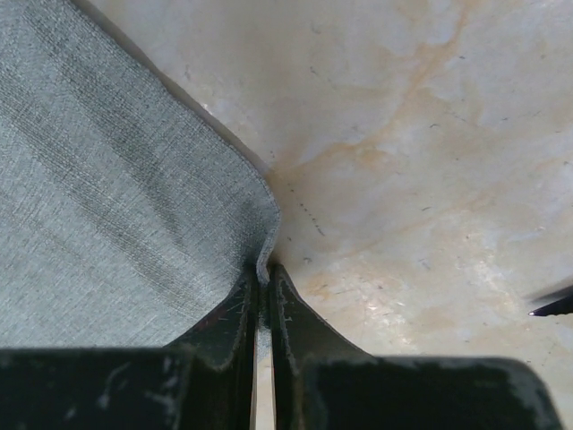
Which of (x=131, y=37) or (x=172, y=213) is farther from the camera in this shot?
(x=172, y=213)

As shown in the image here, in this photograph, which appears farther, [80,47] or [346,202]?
[346,202]

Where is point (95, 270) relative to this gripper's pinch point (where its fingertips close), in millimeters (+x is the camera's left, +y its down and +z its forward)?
(72, 2, 10)

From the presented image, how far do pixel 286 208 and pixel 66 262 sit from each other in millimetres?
99

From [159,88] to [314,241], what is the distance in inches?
2.79

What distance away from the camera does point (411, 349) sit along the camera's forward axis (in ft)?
0.562

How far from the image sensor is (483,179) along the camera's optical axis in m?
0.117

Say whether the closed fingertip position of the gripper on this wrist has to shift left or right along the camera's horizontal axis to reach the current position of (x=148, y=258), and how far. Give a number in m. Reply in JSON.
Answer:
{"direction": "left", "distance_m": 0.046}

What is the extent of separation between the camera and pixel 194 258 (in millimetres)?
146

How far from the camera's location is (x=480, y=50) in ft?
0.313

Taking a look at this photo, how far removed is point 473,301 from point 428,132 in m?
0.076

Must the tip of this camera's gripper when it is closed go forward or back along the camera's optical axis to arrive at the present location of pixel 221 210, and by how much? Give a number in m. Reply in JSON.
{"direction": "back", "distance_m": 0.018}

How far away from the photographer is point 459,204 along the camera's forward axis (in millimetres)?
123

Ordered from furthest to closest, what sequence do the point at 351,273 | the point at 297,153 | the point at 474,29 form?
the point at 351,273
the point at 297,153
the point at 474,29

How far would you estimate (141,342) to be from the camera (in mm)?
188

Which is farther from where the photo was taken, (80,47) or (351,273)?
(351,273)

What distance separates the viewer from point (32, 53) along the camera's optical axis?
0.344ft

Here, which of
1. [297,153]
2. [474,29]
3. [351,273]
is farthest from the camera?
[351,273]

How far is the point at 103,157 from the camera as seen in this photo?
4.85 inches

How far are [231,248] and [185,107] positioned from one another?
2.11 inches

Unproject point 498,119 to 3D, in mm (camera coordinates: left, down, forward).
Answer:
(-57, -26, 105)

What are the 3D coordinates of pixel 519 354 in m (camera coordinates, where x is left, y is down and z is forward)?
(-0.100, 0.060, 0.166)

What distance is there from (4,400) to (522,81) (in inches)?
4.63

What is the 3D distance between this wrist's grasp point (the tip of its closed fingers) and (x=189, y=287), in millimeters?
34

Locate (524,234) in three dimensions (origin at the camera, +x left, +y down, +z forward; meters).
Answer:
(-0.078, 0.006, 0.128)

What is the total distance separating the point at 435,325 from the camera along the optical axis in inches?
6.30

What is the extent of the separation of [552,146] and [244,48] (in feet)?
0.290
